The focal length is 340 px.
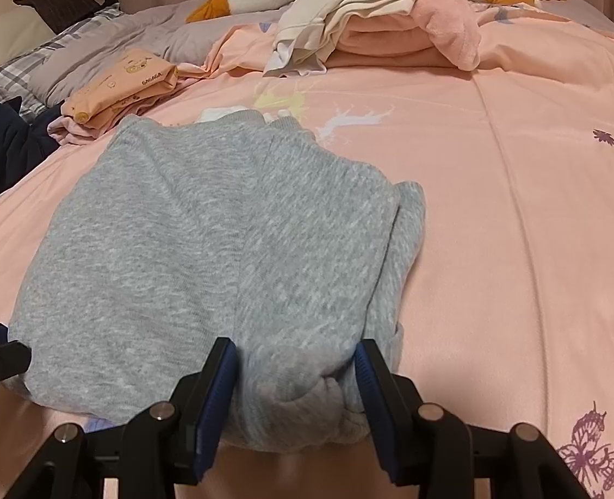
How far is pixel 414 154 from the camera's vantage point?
232 mm

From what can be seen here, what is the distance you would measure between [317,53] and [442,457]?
44.2 cm

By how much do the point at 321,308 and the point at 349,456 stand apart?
2.35 inches

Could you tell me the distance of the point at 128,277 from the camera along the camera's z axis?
149 mm

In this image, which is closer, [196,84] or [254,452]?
[254,452]

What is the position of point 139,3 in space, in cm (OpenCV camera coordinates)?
(-72.1, -109.7, 103.4)

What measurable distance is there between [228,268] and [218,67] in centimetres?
44.3

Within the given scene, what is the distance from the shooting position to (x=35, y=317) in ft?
0.45

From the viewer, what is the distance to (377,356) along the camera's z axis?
0.10 m

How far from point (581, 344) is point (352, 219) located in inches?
5.10

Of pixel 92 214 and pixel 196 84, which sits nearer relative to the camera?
pixel 92 214

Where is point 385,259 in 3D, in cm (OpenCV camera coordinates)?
(3.4, 0.4, 14.3)

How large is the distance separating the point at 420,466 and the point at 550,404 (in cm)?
8.9

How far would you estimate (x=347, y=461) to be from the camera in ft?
0.36

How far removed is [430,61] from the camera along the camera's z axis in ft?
1.16

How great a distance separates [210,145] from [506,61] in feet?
1.28

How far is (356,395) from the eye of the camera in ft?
0.35

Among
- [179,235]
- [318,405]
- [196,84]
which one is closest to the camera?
[318,405]

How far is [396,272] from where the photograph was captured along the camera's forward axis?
0.14 m

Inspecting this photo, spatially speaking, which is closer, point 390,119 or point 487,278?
point 487,278

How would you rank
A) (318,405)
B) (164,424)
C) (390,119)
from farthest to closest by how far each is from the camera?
1. (390,119)
2. (318,405)
3. (164,424)

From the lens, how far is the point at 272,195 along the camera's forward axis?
16.8cm

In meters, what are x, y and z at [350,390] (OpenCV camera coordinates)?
(0.015, 0.048, 0.108)
